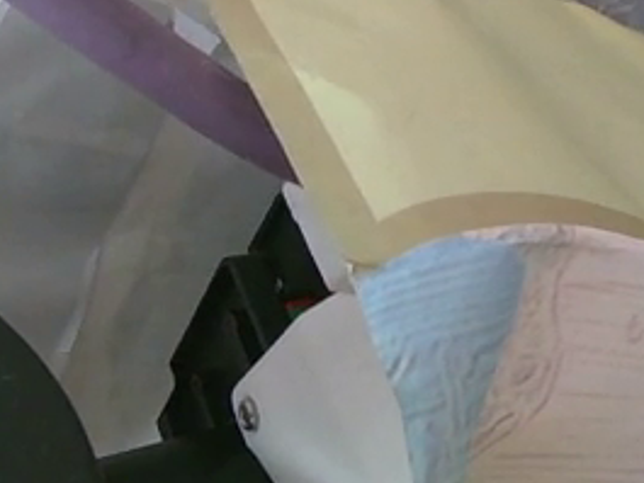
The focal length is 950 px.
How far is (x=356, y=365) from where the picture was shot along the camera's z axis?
16.5cm

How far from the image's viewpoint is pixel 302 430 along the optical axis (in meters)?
0.166

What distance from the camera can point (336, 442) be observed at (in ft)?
0.534

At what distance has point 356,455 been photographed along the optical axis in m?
0.161
